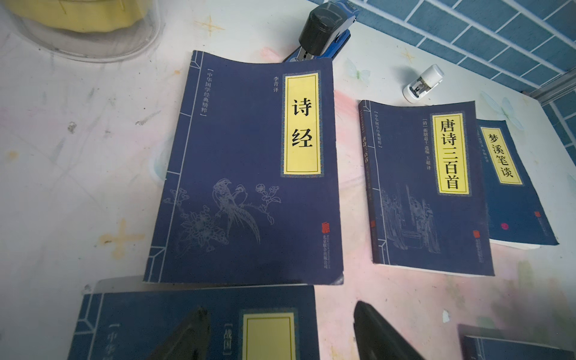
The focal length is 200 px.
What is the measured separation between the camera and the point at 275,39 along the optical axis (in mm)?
240

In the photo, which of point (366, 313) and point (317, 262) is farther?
point (317, 262)

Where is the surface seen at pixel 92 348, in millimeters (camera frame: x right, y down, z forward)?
(-97, 74, 103)

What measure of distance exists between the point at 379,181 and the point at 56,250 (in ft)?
0.833

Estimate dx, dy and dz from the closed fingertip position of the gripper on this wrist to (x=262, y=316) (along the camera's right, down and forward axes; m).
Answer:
(-0.011, 0.018, 0.024)

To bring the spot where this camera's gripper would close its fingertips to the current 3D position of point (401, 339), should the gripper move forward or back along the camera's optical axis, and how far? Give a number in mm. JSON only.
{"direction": "back", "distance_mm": 27}

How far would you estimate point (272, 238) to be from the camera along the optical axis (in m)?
0.147

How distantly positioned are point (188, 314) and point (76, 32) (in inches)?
7.51

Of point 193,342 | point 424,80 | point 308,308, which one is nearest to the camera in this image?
point 193,342

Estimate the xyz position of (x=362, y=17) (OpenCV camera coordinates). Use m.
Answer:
(0.138, -0.279, 0.343)

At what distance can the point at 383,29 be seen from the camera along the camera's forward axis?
14.25 inches

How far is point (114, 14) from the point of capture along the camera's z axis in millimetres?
137

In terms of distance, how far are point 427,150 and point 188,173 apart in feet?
0.824

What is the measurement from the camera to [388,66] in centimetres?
30.3

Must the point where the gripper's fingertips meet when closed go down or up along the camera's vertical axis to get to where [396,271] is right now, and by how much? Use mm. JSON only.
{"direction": "down", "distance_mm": 20}

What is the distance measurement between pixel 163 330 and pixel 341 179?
17.6 centimetres

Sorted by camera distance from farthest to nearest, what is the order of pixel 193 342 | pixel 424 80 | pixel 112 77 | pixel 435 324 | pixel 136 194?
1. pixel 424 80
2. pixel 435 324
3. pixel 112 77
4. pixel 136 194
5. pixel 193 342

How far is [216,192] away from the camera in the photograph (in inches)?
5.83

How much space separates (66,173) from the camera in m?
0.131

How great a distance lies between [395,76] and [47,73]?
38.1 cm

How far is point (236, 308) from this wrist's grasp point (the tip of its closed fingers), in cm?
3.9

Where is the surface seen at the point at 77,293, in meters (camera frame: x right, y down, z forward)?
(-0.116, 0.054, 0.115)

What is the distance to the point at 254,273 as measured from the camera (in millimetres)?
138

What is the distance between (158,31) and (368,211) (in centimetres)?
25.2

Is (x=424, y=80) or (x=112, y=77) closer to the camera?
(x=112, y=77)

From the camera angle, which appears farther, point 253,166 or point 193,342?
point 253,166

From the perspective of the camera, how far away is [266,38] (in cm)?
23.5
